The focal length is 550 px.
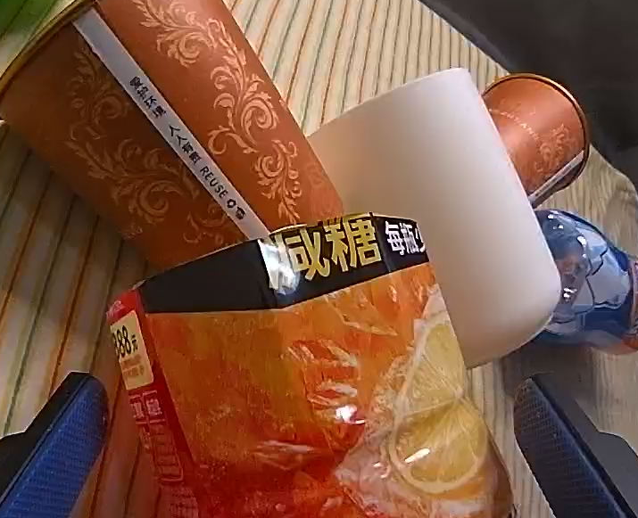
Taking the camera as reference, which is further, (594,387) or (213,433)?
(594,387)

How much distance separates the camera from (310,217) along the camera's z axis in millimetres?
140

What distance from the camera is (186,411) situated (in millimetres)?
101

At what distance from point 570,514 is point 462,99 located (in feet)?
0.447

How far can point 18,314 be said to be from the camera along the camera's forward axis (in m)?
0.131

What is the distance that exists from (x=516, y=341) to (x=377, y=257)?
0.092 metres

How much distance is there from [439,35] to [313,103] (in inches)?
5.95

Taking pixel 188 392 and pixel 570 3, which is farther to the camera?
pixel 570 3

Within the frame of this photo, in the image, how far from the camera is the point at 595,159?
0.435 metres

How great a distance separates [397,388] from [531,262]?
99 mm

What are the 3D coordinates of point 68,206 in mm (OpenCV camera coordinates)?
(-74, -15, 150)

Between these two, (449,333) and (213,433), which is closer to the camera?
(213,433)

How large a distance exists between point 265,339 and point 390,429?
0.093ft

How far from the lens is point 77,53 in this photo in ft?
0.341

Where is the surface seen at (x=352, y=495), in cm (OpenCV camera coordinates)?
(0.6, 4.2, 9.2)

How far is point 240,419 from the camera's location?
96 mm

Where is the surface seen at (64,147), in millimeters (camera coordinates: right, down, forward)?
(-60, -26, 119)

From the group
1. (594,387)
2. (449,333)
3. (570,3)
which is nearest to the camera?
(449,333)

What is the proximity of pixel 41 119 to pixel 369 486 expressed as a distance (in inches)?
4.17

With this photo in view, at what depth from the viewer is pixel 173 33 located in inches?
4.46

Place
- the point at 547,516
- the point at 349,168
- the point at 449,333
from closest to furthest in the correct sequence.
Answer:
the point at 449,333
the point at 349,168
the point at 547,516

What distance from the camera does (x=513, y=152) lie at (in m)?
0.233

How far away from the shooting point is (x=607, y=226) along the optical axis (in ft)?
1.368
